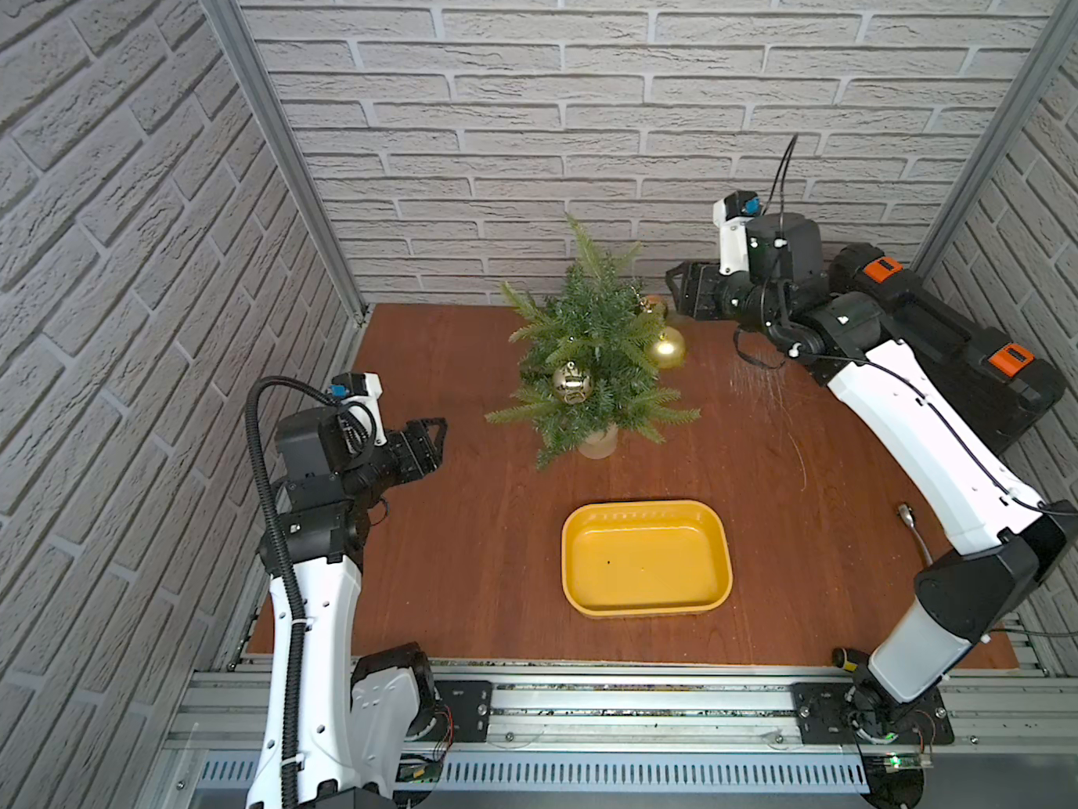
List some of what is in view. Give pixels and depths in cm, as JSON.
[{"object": "aluminium mounting rail", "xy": [982, 713], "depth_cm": 77.3}, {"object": "black plastic tool case", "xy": [1018, 388], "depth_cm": 77.0}, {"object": "wooden tree base", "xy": [600, 444], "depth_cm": 97.8}]
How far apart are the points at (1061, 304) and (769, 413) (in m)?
0.465
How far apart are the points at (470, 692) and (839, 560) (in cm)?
58.4
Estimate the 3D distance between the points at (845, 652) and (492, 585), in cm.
51.4
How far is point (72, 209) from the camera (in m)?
0.581
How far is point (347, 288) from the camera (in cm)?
119.3
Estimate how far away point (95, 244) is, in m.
0.608
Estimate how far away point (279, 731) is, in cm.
40.8
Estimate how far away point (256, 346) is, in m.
0.907
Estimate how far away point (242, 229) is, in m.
0.868
